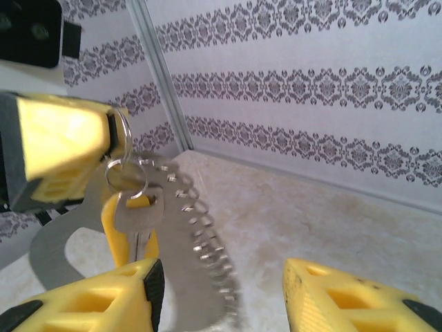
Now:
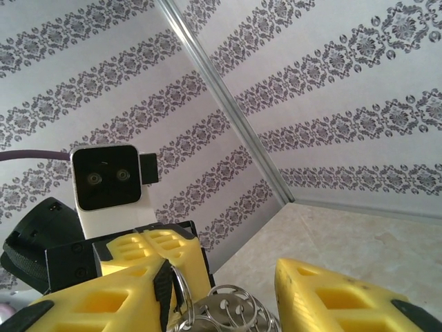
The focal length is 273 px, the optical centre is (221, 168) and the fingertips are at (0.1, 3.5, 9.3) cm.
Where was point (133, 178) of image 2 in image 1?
[52, 41]
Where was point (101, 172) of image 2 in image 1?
[11, 17]
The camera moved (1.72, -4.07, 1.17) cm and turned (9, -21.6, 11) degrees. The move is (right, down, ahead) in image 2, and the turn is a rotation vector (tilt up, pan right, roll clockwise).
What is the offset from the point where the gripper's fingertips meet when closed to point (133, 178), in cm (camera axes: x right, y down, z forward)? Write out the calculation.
Same point in image 1: (52, 41)
Lens distortion: small
Corrected for the turn = (52, 41) rotated by (-9, 21.6, -11) degrees = (163, 123)
Shift in y = 123 - 178 = -55 px
Pixels from centre = 123 - 168 = -45 px
Depth = (focal length * move down - pixels from centre * move ahead) / shift = (273 * (-4.07) - (-45) * 1.17) / (-55) = (-1111.11 - (-52.65)) / (-55) = -1058.46 / (-55) = 19.2 cm
Right of the camera = (x - centre x) * depth / focal length = (133 - 221) * 19.2 / 273 = -6.2 cm
Down from the camera = (y - centre y) * depth / focal length = (178 - 168) * 19.2 / 273 = 0.7 cm
Offset = (right, down, depth) - fingertips = (-6.2, 0.7, 19.2) - (0.1, 3.5, 9.3) = (-6.3, -2.8, 9.9) cm
Between the fingers? no
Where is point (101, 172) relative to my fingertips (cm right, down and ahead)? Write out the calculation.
Same point in image 1: (11, 17)
Lens distortion: small
Corrected for the turn = (11, 17) rotated by (-9, 21.6, -11) degrees = (134, 114)
Shift in y = 114 - 172 = -58 px
Pixels from centre = 114 - 168 = -54 px
Depth = (focal length * move down - pixels from centre * move ahead) / shift = (273 * (-4.07) - (-54) * 1.17) / (-58) = (-1111.11 - (-63.18)) / (-58) = -1047.93 / (-58) = 18.1 cm
Right of the camera = (x - centre x) * depth / focal length = (101 - 221) * 18.1 / 273 = -8.0 cm
Down from the camera = (y - centre y) * depth / focal length = (172 - 168) * 18.1 / 273 = 0.3 cm
Offset = (right, down, depth) - fingertips = (-8.0, 0.3, 18.1) - (0.1, 3.5, 9.3) = (-8.1, -3.2, 8.8) cm
Between the fingers? no
